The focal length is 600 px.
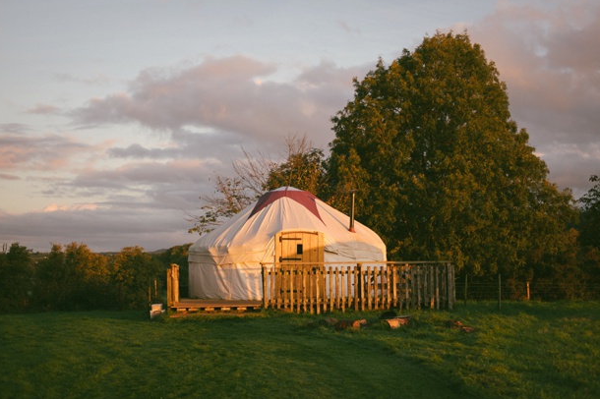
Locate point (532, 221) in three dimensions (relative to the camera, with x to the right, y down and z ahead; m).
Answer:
(9.09, 0.87, 23.56)

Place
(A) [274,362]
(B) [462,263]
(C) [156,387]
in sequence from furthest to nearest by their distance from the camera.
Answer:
(B) [462,263]
(A) [274,362]
(C) [156,387]

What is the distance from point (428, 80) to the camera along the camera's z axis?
24.2m

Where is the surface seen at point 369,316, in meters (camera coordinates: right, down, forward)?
(1.56, 2.65, 13.60)

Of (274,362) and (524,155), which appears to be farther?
(524,155)

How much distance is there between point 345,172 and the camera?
23.3 m

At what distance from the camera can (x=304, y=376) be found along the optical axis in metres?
7.17

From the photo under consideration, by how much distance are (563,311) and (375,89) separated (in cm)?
1322

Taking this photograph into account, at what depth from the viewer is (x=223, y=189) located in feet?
90.0

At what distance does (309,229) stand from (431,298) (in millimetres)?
3991

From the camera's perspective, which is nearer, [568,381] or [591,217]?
[568,381]

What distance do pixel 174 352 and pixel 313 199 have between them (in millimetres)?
11610

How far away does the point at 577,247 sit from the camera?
27.7 meters

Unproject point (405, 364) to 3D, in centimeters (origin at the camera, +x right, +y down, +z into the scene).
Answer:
(138, 215, 788)

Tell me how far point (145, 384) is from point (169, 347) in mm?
2739

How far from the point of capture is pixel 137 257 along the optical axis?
1957 centimetres

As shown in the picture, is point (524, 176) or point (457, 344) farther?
point (524, 176)

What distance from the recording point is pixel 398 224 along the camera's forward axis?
2492cm

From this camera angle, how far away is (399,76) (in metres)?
24.5

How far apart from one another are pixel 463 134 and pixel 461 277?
241 inches

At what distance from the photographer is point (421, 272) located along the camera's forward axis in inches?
606

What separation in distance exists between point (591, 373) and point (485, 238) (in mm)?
16906

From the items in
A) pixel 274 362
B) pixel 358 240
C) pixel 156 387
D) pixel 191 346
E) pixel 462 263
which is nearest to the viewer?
pixel 156 387
